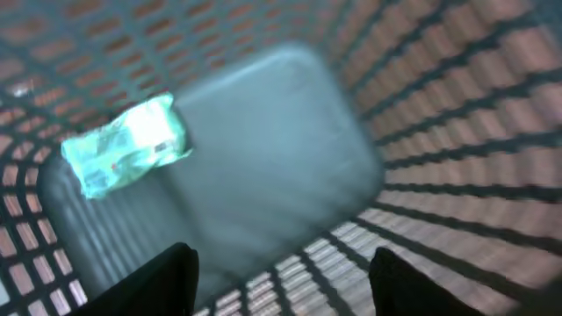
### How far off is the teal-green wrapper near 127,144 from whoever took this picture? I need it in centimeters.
It's about 30.3 centimeters away.

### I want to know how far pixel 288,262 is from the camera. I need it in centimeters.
The camera is 30.8 centimeters from pixel 288,262.

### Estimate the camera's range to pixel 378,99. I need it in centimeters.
Estimated at 30.2 centimeters.

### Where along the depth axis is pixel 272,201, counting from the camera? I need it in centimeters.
Maybe 34.1 centimeters.

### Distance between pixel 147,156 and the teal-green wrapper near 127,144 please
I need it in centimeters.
Estimated: 2.6 centimeters.

